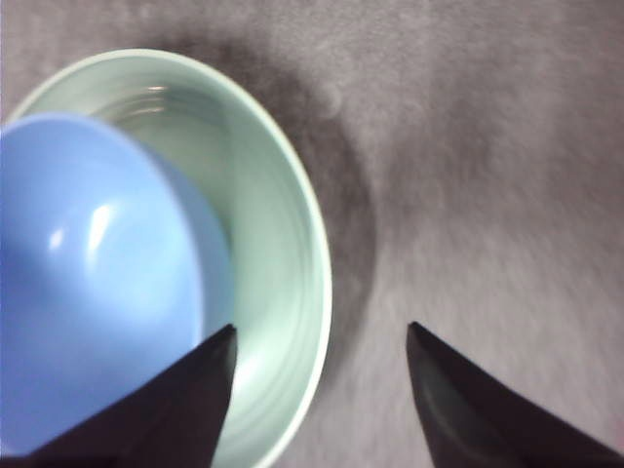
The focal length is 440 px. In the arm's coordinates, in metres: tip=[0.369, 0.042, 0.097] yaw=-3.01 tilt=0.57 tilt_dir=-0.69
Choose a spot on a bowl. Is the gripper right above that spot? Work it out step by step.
Bowl: pixel (87, 283)
Going straight down, the gripper lands at: (385, 307)
Error right in the image ≈ -0.160 m
Error up in the image ≈ 0.005 m
Image right, in the arm's axes = (cos(yaw), sin(yaw)) = (cos(-3.01), sin(-3.01)) = (-0.991, -0.131)
Image up, in the arm's axes = (-sin(yaw), cos(yaw)) = (0.131, -0.991)
Move = error right × image right + error up × image up = -0.160 × (-0.991, -0.131) + 0.005 × (0.131, -0.991) = (0.159, 0.016) m
Goal = tip + move = (0.369, 0.042) + (0.159, 0.016) = (0.528, 0.058) m
Distance to move = √(0.159² + 0.016²) = 0.160 m
Lined up (within 0.02 m)? 0.160 ≥ 0.02, so no
